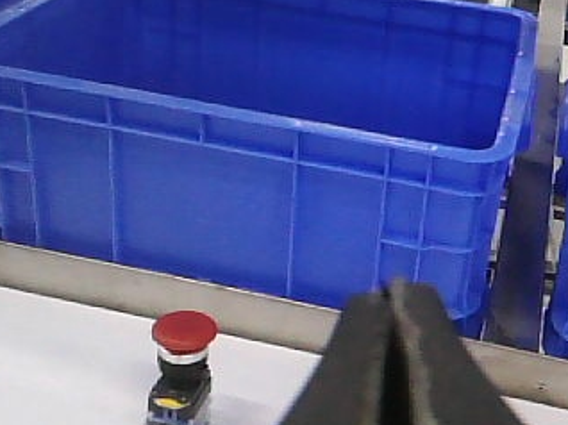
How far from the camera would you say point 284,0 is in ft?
2.816

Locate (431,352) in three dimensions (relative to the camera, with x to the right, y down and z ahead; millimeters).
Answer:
(16, 15, 95)

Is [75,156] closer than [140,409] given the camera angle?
No

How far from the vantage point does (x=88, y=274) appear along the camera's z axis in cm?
69.2

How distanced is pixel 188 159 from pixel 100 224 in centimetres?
10.0

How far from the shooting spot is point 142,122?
621 millimetres

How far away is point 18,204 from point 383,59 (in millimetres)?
364

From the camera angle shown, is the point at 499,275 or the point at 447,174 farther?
the point at 499,275

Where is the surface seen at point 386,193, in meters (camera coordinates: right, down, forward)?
(0.069, -0.012, 0.588)

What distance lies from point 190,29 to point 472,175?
43.9cm

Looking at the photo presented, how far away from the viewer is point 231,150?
0.608 m

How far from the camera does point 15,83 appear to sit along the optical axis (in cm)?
63.5

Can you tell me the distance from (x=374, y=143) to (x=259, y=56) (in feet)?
1.154

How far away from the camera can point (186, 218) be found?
65.4cm

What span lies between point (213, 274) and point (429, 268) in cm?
16.5

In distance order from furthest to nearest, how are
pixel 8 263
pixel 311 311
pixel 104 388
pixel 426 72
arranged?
1. pixel 426 72
2. pixel 8 263
3. pixel 311 311
4. pixel 104 388

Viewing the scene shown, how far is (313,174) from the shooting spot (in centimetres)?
60.0

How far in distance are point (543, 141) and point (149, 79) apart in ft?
1.361

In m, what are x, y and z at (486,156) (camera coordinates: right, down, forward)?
(0.130, -0.035, 0.554)

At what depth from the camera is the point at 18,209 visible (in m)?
0.698

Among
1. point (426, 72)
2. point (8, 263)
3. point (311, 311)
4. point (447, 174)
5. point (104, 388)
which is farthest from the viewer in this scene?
point (426, 72)

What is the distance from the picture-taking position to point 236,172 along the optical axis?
619mm

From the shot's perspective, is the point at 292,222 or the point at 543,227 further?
the point at 543,227
